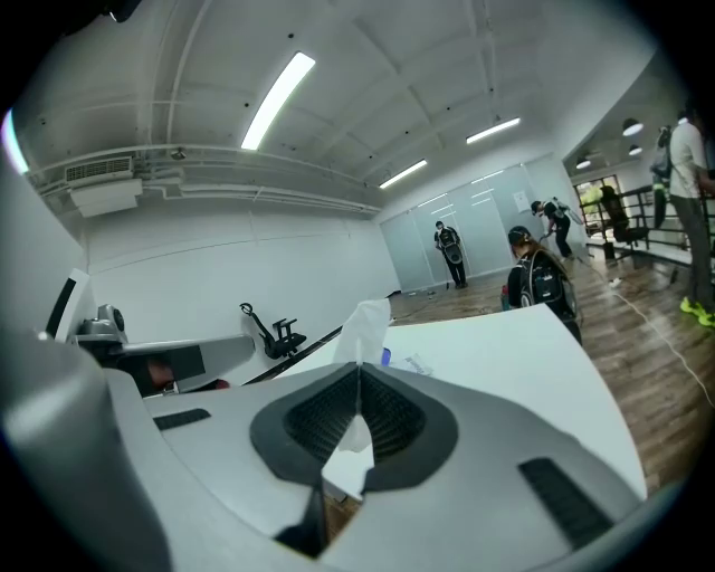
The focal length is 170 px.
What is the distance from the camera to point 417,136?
2.910 metres

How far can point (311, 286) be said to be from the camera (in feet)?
10.125

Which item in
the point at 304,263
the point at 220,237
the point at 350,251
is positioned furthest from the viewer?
the point at 350,251

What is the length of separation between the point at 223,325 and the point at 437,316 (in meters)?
3.092

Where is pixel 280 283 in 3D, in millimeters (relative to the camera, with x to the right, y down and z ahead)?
(-1317, 13, 2677)

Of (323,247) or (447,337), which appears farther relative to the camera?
(323,247)

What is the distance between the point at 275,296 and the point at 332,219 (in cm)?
232.8

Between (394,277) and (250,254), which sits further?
(394,277)

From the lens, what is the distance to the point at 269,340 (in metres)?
1.958

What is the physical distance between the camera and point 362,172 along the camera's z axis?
390.8cm

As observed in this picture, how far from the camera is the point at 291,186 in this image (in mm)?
2890

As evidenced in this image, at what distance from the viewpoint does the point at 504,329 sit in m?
0.383

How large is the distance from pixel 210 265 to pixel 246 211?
3.651 ft

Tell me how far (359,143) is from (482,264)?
4.011 metres

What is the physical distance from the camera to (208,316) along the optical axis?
1.789 meters

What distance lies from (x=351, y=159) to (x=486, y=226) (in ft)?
11.847

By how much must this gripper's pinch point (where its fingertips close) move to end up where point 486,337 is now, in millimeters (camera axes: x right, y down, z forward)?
(353, 99, 279)

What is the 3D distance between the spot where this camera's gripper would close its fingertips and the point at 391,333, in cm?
59.3

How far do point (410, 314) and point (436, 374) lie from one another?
2.724 meters

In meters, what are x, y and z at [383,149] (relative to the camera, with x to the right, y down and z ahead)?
(0.573, -3.181, 3.394)

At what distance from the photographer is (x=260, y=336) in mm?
2022

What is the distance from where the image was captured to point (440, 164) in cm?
366.0

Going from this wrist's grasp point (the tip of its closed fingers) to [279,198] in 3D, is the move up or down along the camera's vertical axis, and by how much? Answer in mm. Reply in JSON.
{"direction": "up", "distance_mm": 1478}

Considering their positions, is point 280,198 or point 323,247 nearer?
point 280,198

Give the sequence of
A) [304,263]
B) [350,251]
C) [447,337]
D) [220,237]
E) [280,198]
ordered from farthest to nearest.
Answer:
[350,251] → [304,263] → [280,198] → [220,237] → [447,337]

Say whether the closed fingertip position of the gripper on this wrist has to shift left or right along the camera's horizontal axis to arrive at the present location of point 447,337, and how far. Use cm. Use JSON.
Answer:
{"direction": "right", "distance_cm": 27.7}

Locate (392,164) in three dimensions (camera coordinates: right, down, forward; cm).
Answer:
(87.4, -312.1, 390.7)
